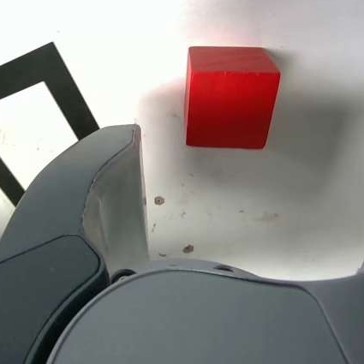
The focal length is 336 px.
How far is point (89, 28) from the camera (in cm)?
18.4
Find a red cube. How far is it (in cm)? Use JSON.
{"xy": [230, 96], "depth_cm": 15.5}
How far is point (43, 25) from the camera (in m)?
0.186
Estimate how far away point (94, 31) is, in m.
0.185
